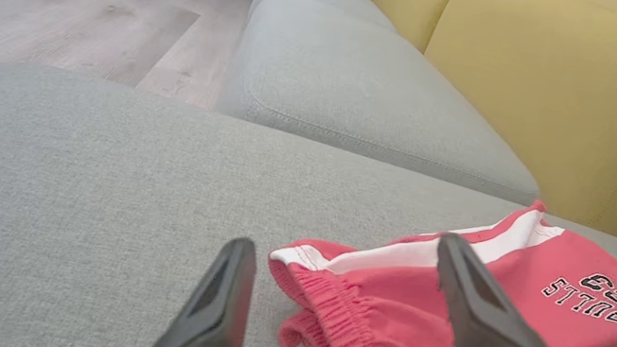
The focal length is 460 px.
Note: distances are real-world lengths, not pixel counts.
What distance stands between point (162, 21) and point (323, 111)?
1584mm

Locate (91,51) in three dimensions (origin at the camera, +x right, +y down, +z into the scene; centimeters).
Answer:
(-66.0, -37.0, 148.5)

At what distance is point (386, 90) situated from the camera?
0.830 metres

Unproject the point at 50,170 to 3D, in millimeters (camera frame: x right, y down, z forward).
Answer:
(-168, -1, 313)

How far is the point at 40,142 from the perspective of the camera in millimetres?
341

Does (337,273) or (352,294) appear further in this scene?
(337,273)

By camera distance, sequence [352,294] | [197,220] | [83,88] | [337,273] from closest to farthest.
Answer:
[352,294] → [337,273] → [197,220] → [83,88]

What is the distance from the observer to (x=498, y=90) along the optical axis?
1112 millimetres

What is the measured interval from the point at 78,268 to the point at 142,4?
216.6cm

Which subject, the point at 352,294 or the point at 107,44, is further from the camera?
the point at 107,44

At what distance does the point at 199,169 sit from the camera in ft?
1.207

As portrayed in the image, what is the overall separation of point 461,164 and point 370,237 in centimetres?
42.0

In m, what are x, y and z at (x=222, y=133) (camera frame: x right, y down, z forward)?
(-0.081, -0.037, 0.451)

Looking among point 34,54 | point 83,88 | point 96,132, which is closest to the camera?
point 96,132

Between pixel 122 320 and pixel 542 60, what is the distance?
1.004m

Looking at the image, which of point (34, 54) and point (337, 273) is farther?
point (34, 54)

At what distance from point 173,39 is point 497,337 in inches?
77.07

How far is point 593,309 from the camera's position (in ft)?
0.927

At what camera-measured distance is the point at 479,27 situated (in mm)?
1313

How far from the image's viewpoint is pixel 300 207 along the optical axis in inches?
14.19

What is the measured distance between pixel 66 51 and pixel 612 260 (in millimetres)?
1501

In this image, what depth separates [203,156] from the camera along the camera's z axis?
38.9 cm

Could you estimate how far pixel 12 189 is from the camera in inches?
11.32
